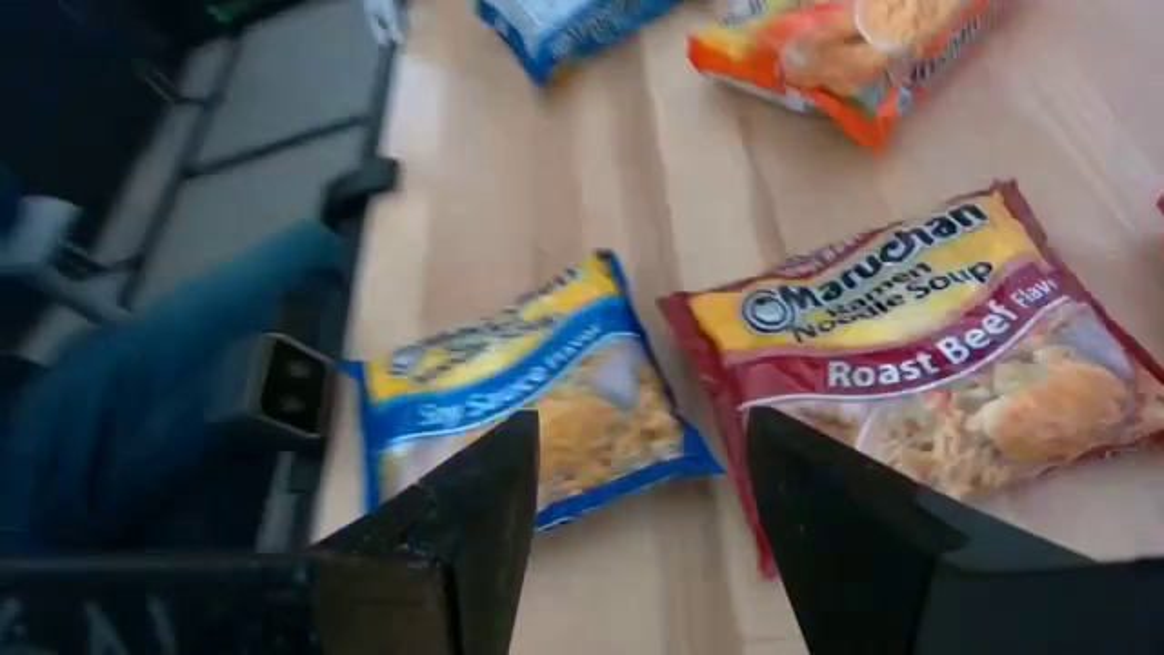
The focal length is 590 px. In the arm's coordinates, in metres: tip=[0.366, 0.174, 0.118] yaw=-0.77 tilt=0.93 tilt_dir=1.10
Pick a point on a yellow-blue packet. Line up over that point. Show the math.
Yellow-blue packet: at (519, 390)
Spot straight below the gripper: (740, 541)
Gap right in the picture ≈ -0.070 m
Gap up in the picture ≈ 0.052 m
Picture right, in the arm's axes = (cos(yaw), sin(yaw)) = (cos(-0.77), sin(-0.77)) = (0.718, -0.696)
Picture up, in the arm's axes = (-sin(yaw), cos(yaw)) = (0.696, 0.718)
Move = gap right * picture right + gap up * picture up = -0.070 * (0.718, -0.696) + 0.052 * (0.696, 0.718) = (-0.014, 0.086) m
Target = tip + move = (0.366, 0.174) + (-0.014, 0.086) = (0.352, 0.260) m
Length of the move = sqrt((-0.014)^2 + 0.086^2) = 0.087 m
Lined up to begin with (within 0.02 m)? 0.087 >= 0.02, so no
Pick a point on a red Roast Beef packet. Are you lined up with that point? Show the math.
Red Roast Beef packet: at (919, 346)
Spot straight below the gripper: (740, 541)
Gap right in the picture ≈ 0.068 m
Gap up in the picture ≈ 0.052 m
Picture right, in the arm's axes = (cos(yaw), sin(yaw)) = (cos(-0.77), sin(-0.77)) = (0.718, -0.696)
Picture up, in the arm's axes = (-sin(yaw), cos(yaw)) = (0.696, 0.718)
Move = gap right * picture right + gap up * picture up = 0.068 * (0.718, -0.696) + 0.052 * (0.696, 0.718) = (0.085, -0.010) m
Target = tip + move = (0.366, 0.174) + (0.085, -0.010) = (0.451, 0.164) m
Length of the move = sqrt(0.085^2 + (-0.010)^2) = 0.086 m
Lined up (within 0.02 m)? 0.086 >= 0.02, so no
